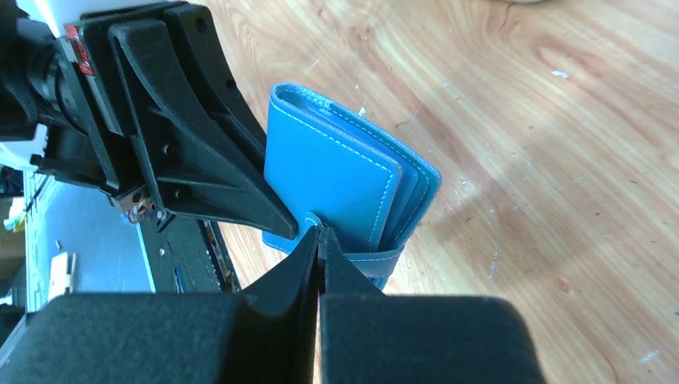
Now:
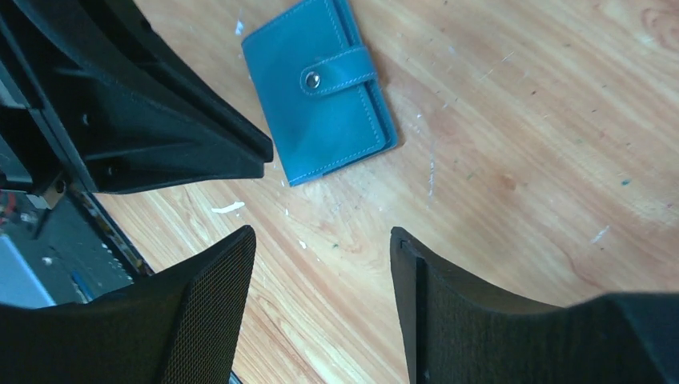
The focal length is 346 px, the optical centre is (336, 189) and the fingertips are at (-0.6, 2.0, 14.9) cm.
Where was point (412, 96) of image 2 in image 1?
[489, 193]
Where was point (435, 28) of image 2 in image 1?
[518, 145]
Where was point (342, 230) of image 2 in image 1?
[406, 289]
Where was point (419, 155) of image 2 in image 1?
[487, 243]
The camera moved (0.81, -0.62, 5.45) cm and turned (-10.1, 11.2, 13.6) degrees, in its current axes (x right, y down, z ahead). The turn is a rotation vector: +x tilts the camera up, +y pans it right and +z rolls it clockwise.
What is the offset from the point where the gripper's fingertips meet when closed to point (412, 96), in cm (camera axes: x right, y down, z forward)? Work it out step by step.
In image 1: (489, 193)
Lens distortion: small, but the shift is too small to rely on once the turn is undone
Depth by eye: about 20.8 cm
Right of the camera = (x - centre x) * depth / focal length = (412 - 336) * 20.8 / 346 = 4.6 cm
Down from the camera = (y - centre y) * depth / focal length = (96 - 189) * 20.8 / 346 = -5.6 cm
From the fingertips = (right, down, depth) - fingertips = (4.6, -5.6, 20.8) - (-0.6, 2.0, 14.9) = (5.2, -7.6, 5.9) cm
Would closing now pinch that exact spot? no
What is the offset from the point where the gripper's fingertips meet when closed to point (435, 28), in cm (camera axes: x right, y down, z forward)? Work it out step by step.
In image 1: (518, 145)
Lens distortion: small
Without the rotation = (518, 145) rotated by (10.1, -11.2, -13.6) degrees = (424, 54)
Shift in y = 54 - 28 = 26 px
Pixels from centre = 54 - 189 = -135 px
Depth = (focal length * move down - pixels from centre * move ahead) / shift = (346 * (-0.62) - (-135) * 5.45) / 26 = (-214.52 - (-735.75)) / 26 = 521.23 / 26 = 20.0 cm
Right of the camera = (x - centre x) * depth / focal length = (435 - 336) * 20.0 / 346 = 5.7 cm
Down from the camera = (y - centre y) * depth / focal length = (28 - 189) * 20.0 / 346 = -9.3 cm
From the fingertips = (right, down, depth) - fingertips = (5.7, -9.3, 20.0) - (-0.6, 2.0, 14.9) = (6.3, -11.3, 5.1) cm
Would closing now pinch that exact spot? no
